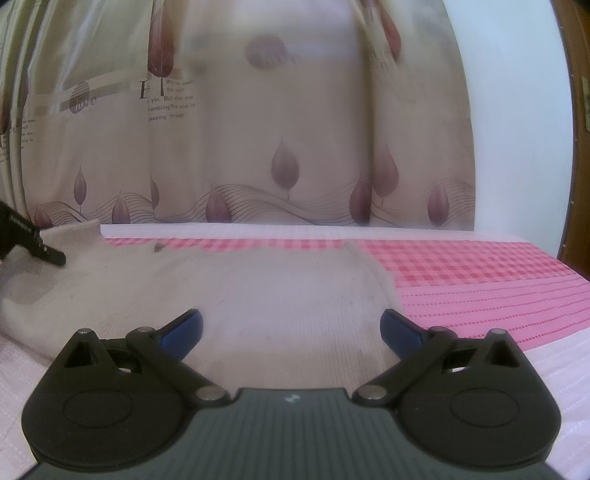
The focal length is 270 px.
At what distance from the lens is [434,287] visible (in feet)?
0.96

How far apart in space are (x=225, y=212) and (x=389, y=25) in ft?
1.58

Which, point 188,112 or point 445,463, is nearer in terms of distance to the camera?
point 445,463

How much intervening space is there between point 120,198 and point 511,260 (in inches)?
30.76

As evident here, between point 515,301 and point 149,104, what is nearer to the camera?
point 515,301

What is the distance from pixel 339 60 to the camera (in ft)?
1.35

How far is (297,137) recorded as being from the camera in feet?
1.55

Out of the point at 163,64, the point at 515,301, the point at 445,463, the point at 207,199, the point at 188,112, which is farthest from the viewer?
the point at 207,199

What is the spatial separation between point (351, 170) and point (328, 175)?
45 mm

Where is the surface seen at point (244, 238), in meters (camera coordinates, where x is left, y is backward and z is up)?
(0.080, -0.445, 0.017)

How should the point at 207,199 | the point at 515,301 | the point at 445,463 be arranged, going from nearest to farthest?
1. the point at 445,463
2. the point at 515,301
3. the point at 207,199

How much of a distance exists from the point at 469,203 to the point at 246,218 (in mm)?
464

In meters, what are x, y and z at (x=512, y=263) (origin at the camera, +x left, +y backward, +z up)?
(-0.359, -0.352, -0.024)

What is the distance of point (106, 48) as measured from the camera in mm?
388

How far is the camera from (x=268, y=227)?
50.3cm

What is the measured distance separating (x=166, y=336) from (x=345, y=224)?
0.46 meters

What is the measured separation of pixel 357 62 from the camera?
16.23 inches

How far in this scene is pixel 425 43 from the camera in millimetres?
374

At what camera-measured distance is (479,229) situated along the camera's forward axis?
20.47 inches

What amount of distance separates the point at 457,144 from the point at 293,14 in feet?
1.32

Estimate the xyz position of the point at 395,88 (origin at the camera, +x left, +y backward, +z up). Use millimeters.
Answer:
(-169, -386, 268)

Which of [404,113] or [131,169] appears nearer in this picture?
[404,113]

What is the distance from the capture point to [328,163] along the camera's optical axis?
19.22 inches
